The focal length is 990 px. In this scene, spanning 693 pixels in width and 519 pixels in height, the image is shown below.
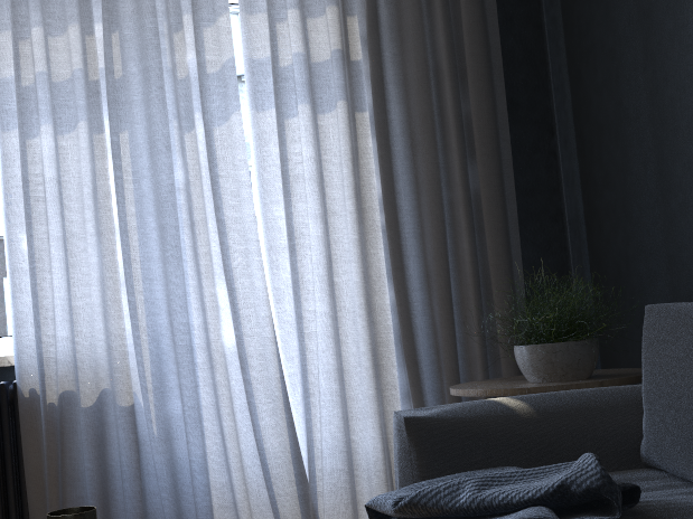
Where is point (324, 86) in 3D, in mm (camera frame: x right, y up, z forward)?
(-81, 617, 3561)

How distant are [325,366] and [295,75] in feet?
3.45

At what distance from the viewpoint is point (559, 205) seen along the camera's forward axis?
382cm

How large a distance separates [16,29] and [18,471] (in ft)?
5.11

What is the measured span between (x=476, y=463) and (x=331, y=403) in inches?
48.4

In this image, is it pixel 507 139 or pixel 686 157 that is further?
pixel 507 139

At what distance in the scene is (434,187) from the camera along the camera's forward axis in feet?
11.7

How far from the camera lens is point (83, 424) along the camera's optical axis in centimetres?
338

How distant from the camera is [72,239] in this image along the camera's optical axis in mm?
3431

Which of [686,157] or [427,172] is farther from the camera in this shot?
[427,172]

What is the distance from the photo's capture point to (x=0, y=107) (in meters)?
3.48

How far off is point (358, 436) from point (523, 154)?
1.26m

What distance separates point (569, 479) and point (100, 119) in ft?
7.53

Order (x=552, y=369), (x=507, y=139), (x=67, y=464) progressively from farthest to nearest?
(x=507, y=139)
(x=67, y=464)
(x=552, y=369)

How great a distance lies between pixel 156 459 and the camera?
337cm

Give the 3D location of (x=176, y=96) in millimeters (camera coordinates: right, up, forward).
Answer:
(-601, 574, 3507)

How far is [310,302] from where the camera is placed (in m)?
3.49

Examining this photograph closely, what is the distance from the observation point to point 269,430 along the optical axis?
340 cm

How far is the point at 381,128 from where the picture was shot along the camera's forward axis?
3561 millimetres

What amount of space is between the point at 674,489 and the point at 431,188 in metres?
1.72

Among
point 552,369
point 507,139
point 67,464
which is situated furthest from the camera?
point 507,139

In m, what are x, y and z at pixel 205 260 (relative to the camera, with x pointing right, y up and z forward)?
(-0.49, 0.00, 3.43)
